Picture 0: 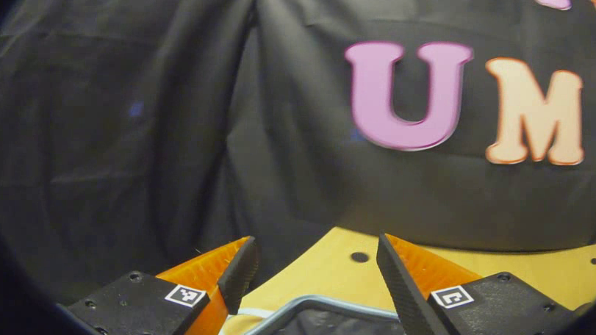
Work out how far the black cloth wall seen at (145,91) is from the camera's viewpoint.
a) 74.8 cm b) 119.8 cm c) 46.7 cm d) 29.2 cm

c)

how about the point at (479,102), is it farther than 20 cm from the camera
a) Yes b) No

a)

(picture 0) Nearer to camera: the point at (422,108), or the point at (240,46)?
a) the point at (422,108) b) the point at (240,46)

a)

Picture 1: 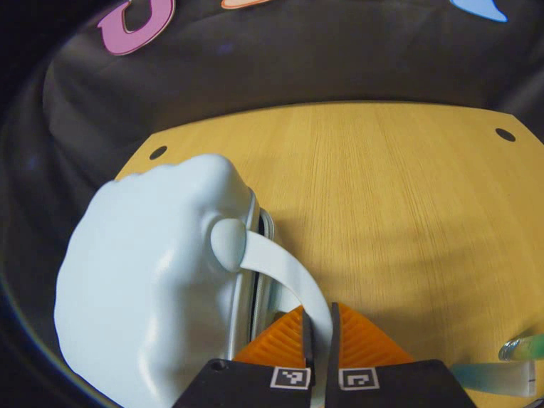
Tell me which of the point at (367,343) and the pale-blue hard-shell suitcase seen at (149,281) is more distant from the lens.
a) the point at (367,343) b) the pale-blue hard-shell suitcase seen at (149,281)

b)

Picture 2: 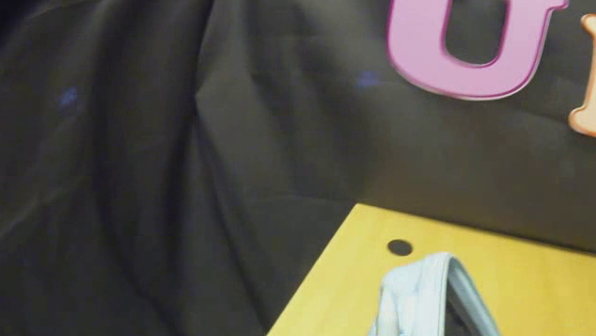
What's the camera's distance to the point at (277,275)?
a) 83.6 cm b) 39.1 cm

a)

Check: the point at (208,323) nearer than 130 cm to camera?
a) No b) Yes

b)

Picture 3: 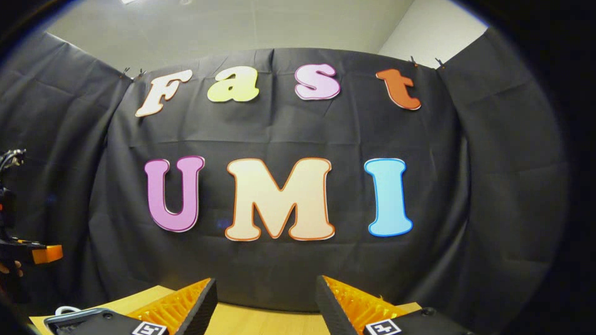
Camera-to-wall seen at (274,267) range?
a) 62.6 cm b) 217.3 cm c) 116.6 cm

a)

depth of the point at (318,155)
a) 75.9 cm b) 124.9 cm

a)

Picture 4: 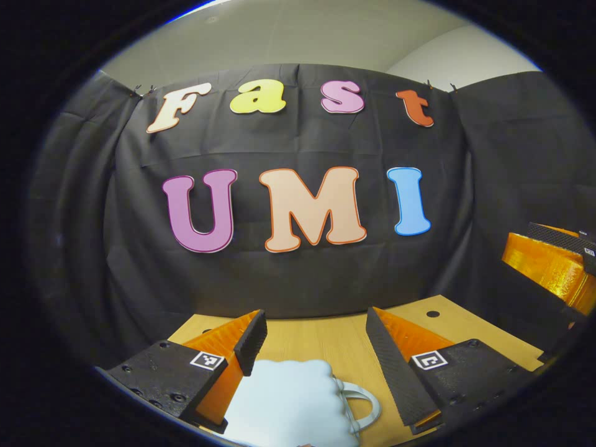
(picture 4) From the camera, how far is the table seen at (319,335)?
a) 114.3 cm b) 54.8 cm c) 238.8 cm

b)

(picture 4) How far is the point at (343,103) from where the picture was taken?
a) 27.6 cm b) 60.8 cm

b)

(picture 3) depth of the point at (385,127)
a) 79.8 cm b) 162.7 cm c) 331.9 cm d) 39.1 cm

a)

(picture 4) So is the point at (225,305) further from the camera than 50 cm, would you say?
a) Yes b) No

a)

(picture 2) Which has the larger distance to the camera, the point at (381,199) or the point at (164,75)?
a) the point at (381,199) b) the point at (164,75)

a)

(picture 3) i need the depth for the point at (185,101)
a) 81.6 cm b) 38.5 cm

a)

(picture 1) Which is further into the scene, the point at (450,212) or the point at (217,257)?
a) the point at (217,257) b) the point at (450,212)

b)

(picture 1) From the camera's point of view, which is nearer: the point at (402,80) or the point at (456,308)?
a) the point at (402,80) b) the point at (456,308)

b)

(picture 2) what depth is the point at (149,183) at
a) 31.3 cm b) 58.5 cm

b)

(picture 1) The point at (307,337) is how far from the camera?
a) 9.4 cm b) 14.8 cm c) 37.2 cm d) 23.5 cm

a)

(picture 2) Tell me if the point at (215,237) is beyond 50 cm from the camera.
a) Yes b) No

a)

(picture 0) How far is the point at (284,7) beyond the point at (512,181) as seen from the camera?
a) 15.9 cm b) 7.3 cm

a)

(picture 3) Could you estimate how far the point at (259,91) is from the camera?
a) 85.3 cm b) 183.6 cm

a)

